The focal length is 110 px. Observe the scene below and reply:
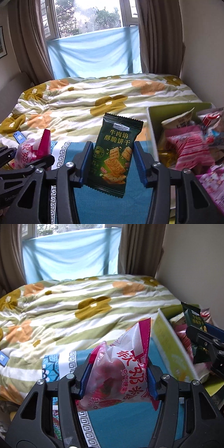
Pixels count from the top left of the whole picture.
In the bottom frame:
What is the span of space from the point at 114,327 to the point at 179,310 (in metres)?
0.372

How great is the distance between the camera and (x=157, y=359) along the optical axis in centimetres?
32.8

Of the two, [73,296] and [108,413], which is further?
[73,296]

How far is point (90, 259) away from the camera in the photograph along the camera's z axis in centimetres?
103.1

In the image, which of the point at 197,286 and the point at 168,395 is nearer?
the point at 168,395

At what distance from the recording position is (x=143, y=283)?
0.986 meters

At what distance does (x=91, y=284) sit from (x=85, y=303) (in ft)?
0.865

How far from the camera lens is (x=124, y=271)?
1151 mm

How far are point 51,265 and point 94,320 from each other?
1.023m

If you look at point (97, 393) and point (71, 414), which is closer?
point (71, 414)

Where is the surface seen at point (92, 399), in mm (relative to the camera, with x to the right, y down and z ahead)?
(-17, 54, 77)

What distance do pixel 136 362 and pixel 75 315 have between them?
2.174 ft

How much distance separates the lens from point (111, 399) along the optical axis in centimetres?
8.0

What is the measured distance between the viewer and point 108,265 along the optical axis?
3.906 ft

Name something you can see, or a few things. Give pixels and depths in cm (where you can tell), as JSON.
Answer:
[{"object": "pink strawberry candy bag", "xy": [118, 375], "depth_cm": 7.9}, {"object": "teal cloth", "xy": [127, 422]}]

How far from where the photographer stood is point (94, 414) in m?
0.227

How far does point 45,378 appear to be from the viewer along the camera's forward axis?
267 millimetres

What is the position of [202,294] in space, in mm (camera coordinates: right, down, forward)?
(819, -367, 650)
